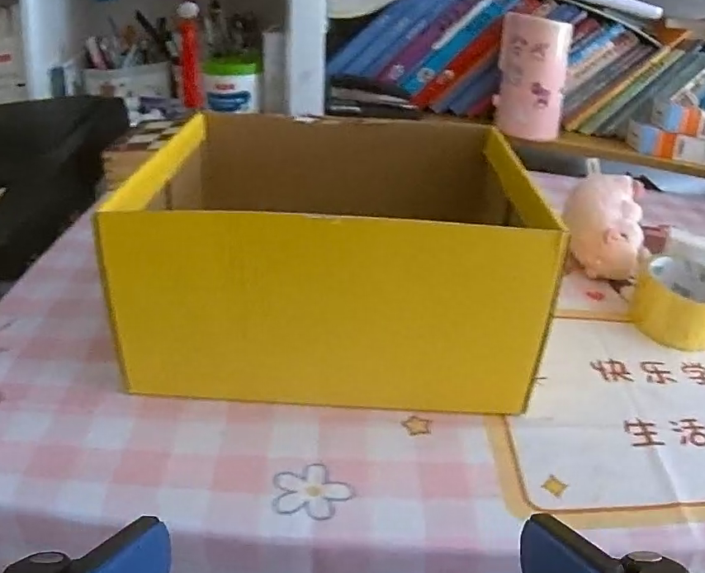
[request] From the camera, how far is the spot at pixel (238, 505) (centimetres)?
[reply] 27.4 cm
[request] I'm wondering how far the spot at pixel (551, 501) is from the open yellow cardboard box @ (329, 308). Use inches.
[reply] 5.8 in
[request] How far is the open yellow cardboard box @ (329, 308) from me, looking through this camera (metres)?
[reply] 0.306 m
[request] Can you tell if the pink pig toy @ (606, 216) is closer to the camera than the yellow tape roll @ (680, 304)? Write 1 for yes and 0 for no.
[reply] 0
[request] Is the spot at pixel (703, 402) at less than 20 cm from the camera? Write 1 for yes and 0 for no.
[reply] 0
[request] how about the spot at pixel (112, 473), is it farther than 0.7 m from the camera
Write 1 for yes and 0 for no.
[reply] 0
